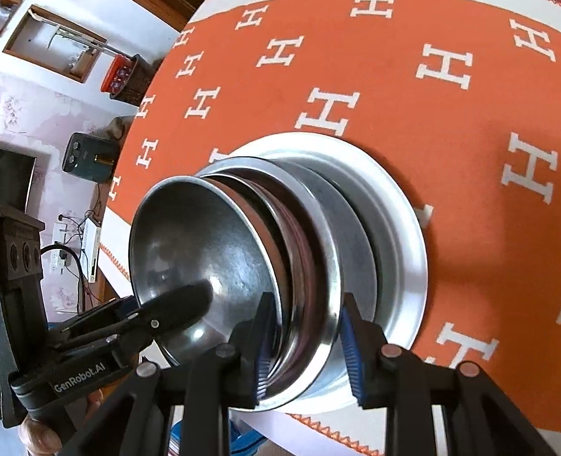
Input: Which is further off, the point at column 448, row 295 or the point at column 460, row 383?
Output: The point at column 448, row 295.
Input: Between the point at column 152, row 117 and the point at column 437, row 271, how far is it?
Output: 43.1 cm.
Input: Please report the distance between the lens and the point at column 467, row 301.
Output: 14.2 cm.
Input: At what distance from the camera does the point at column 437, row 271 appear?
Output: 15.5 cm.
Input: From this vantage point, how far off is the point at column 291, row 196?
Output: 12.5 cm.
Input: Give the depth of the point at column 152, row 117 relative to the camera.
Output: 36.4 cm.
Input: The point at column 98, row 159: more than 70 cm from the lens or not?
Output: Yes.
